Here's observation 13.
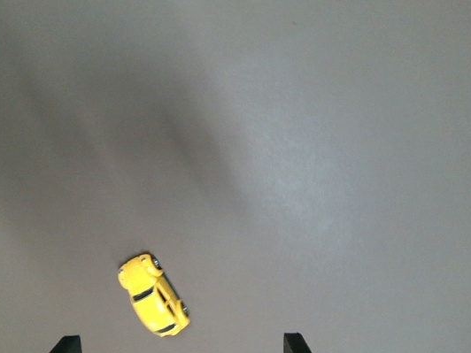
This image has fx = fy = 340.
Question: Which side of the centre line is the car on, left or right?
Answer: left

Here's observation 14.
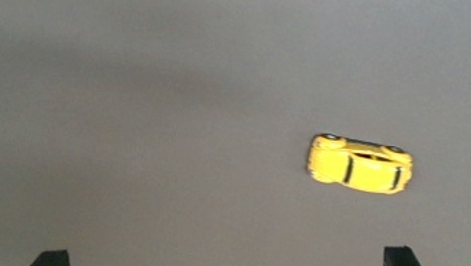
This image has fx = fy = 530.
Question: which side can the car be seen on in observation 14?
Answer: right

